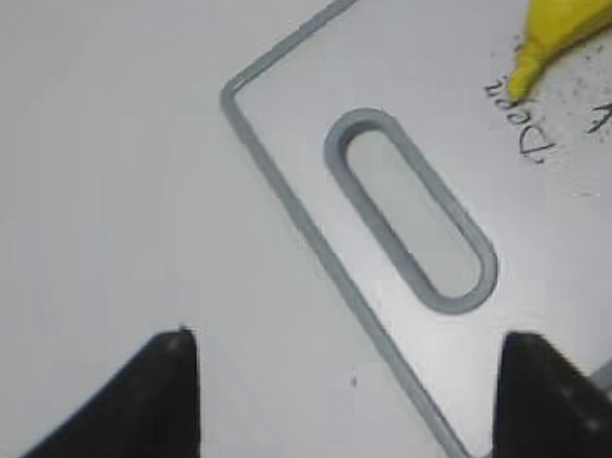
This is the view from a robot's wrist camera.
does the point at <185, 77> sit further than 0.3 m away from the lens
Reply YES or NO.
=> YES
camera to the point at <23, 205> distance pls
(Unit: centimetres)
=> 46.2 cm
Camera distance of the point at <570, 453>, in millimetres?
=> 89 mm
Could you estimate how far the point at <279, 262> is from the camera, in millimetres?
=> 408 mm
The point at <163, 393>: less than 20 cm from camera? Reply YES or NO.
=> YES
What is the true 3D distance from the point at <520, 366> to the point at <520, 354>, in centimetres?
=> 0.3 cm
